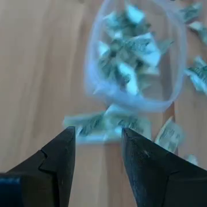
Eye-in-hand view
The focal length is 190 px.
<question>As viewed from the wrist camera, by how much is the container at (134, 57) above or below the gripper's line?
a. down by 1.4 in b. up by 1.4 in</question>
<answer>b. up by 1.4 in</answer>
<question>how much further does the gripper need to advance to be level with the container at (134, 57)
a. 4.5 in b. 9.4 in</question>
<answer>a. 4.5 in</answer>
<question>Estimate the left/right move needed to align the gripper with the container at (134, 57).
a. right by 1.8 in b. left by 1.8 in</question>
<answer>a. right by 1.8 in</answer>
